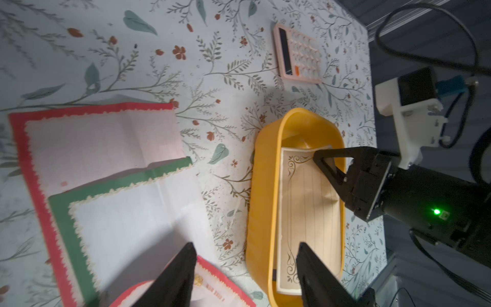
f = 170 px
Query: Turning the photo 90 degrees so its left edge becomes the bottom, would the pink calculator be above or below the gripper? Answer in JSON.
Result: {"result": "above"}
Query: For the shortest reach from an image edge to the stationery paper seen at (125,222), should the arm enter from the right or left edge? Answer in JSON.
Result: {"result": "left"}
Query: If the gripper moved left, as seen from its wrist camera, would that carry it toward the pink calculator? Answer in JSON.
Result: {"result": "no"}
